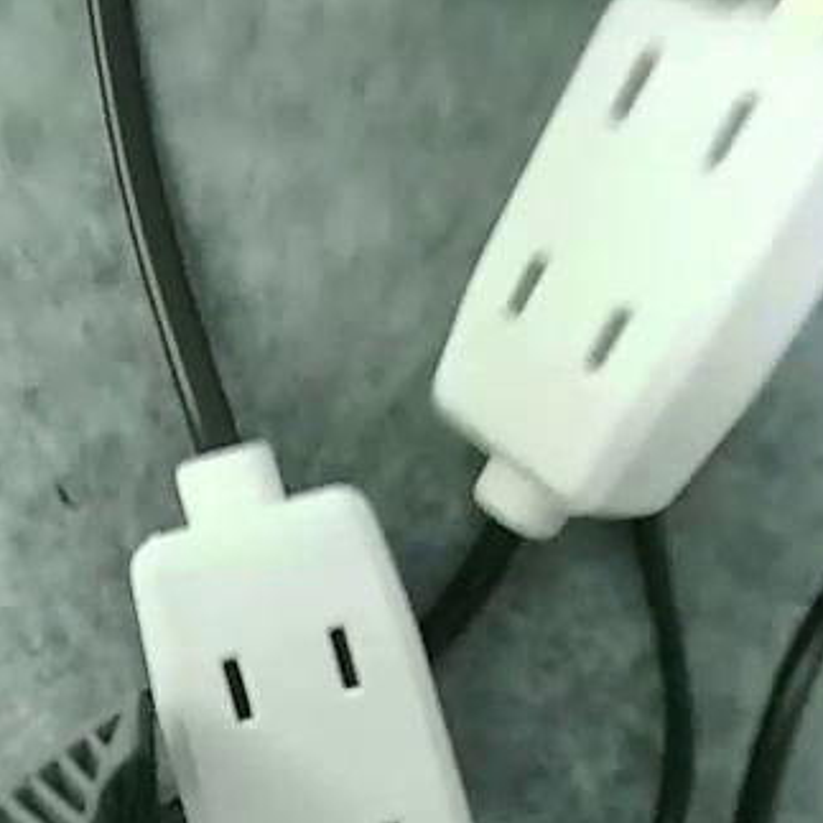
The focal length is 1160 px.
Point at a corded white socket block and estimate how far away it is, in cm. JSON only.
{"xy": [309, 747], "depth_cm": 11.6}
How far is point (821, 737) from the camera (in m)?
0.139
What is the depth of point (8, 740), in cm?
13.2
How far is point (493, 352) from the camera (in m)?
0.127
